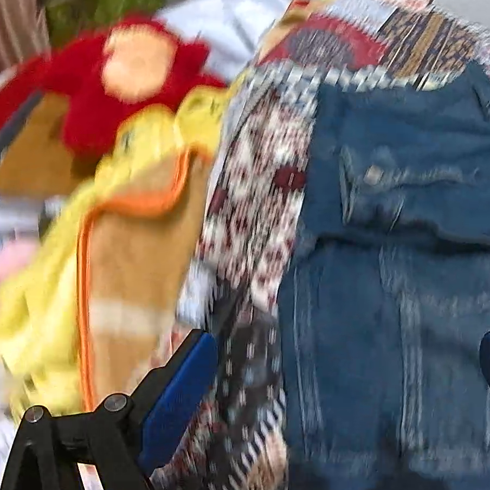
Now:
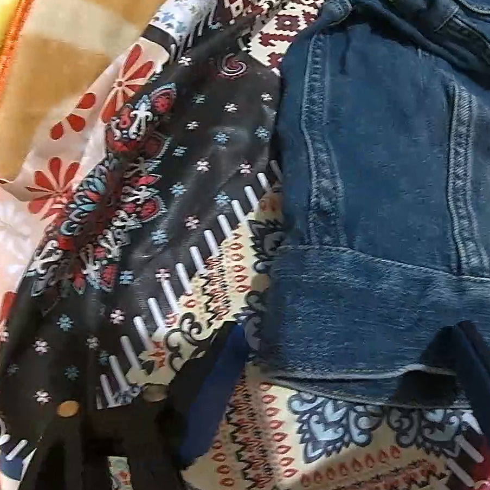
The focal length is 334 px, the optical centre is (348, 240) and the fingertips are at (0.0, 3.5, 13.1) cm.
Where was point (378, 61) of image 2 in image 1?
[343, 286]
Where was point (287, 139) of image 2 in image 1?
[287, 376]
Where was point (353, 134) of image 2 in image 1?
[329, 361]
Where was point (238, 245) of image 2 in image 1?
[274, 440]
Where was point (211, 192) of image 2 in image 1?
[252, 410]
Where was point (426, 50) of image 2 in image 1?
[386, 247]
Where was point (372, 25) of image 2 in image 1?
[336, 243]
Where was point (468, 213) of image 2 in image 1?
[412, 407]
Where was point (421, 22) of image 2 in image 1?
[376, 225]
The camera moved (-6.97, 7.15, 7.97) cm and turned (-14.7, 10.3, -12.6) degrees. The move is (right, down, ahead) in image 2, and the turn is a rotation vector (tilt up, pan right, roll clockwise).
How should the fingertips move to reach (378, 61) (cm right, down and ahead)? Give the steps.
Match in image 1: (343, 286)
Lens distortion: too large to triangulate
Estimated depth: about 18.1 cm
Right of the camera: about 1.8 cm
Down from the camera: about -10.8 cm
From the fingertips = (right, down, depth) - fingertips = (1.8, -10.8, 18.1) - (0.0, 3.5, 13.1) = (1.8, -14.3, 5.0) cm
Between the fingers? no
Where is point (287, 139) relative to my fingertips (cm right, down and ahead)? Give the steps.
Match in image 1: (287, 376)
Lens distortion: too large to triangulate
Estimated depth: about 14.6 cm
Right of the camera: about -2.8 cm
Down from the camera: about -4.6 cm
From the fingertips = (right, down, depth) - fingertips = (-2.8, -4.6, 14.6) - (0.0, 3.5, 13.1) = (-2.8, -8.1, 1.5) cm
Between the fingers? no
